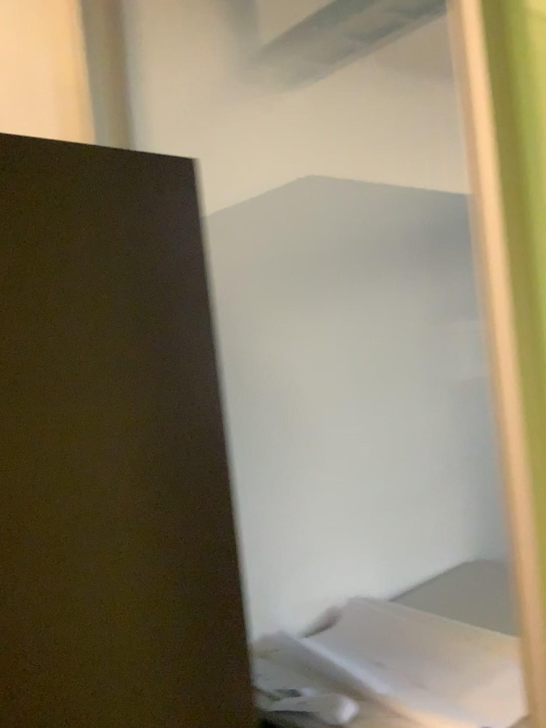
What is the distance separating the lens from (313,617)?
2001 millimetres

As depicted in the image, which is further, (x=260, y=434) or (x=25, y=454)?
(x=260, y=434)

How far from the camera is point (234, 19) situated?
1.96 meters

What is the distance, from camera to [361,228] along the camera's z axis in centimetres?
224

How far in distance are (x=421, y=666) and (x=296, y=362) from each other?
866 mm

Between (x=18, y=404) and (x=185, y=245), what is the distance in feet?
1.16

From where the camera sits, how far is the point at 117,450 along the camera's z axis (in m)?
1.01

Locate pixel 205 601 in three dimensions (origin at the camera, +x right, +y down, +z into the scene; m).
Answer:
(-0.10, 0.37, 1.07)

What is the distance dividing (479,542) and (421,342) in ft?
2.34

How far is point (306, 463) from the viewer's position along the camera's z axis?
2.03 metres

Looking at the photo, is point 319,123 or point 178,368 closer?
point 178,368

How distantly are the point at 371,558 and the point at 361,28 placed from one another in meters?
1.70

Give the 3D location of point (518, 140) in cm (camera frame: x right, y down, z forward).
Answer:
(31, -28, 87)

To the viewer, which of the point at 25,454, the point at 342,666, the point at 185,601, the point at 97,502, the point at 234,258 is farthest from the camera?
the point at 234,258

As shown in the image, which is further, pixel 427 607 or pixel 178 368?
pixel 427 607

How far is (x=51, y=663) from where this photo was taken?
924mm

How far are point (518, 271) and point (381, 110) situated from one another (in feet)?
5.18

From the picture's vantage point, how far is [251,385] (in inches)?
75.1

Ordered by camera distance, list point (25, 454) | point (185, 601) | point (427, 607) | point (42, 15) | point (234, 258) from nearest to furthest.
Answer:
point (25, 454) → point (185, 601) → point (42, 15) → point (234, 258) → point (427, 607)

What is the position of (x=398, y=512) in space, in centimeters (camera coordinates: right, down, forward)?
(41, 49, 227)

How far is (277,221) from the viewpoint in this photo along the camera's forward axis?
2.01 m

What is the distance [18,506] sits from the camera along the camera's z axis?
3.00 feet

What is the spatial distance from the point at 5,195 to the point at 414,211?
1734mm
